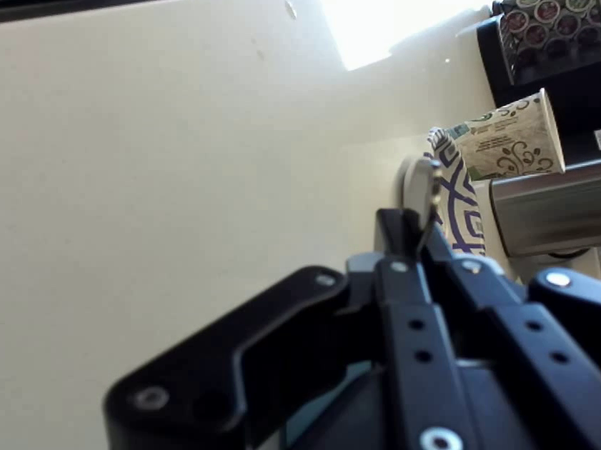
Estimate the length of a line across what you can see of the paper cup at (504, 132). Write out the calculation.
Actual span ≈ 7.0 cm
Edges: (495, 110), (523, 174)
Span in the image = √((523 - 495)² + (174 - 110)²) = 70 px
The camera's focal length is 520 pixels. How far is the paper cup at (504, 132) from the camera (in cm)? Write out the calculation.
Distance from the camera = focal length · actual span / span in the image = 520 · 7.0 / 70 = 52.0 cm
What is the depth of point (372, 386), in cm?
9.0
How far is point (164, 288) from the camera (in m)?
0.197
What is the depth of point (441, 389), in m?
0.078
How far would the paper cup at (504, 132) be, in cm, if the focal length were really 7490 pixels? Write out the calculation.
Distance from the camera = focal length · actual span / span in the image = 7490 · 7.0 / 70 = 749.0 cm
